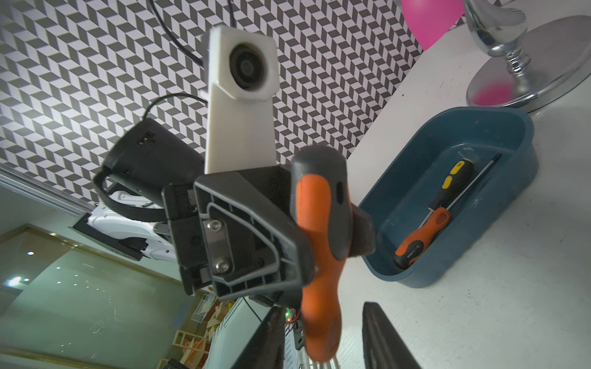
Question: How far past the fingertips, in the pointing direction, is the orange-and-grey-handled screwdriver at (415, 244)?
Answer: About 16.3 centimetres

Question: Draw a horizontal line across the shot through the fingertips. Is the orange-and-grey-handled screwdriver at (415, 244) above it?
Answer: Yes

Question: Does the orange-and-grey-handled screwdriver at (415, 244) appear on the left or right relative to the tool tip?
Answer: Right

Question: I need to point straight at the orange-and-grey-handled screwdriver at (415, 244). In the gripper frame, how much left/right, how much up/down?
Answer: 13.8 centimetres right; 9.7 centimetres down

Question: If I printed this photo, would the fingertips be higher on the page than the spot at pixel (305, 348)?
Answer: Yes

